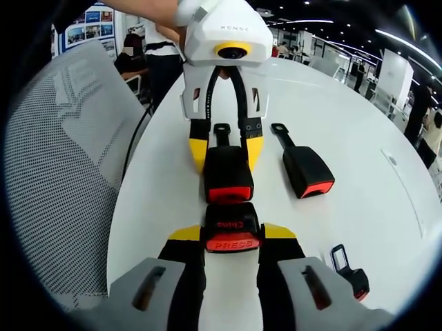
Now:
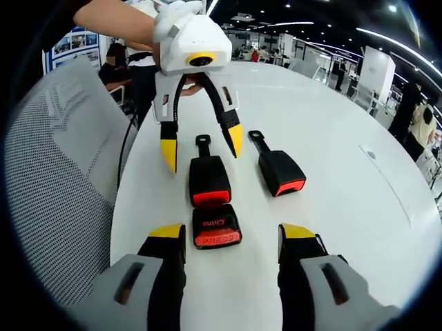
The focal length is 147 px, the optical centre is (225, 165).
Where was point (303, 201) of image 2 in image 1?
[328, 204]
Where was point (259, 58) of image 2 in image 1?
[278, 55]
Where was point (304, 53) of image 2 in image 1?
[323, 52]
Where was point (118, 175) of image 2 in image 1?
[126, 162]
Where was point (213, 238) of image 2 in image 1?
[229, 243]
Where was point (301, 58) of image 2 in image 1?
[320, 56]
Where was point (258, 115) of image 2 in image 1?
[281, 108]
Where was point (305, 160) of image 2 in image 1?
[330, 159]
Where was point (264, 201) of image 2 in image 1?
[288, 202]
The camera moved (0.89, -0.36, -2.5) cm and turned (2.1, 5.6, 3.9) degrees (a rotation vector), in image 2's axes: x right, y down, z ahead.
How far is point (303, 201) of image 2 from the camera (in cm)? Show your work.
Same point in image 1: (328, 204)
Lens distortion: too large to triangulate
Depth ≈ 19.0 cm
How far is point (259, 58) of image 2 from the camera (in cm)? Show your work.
Same point in image 1: (278, 55)
Lens distortion: too large to triangulate
Depth ≈ 346.9 cm
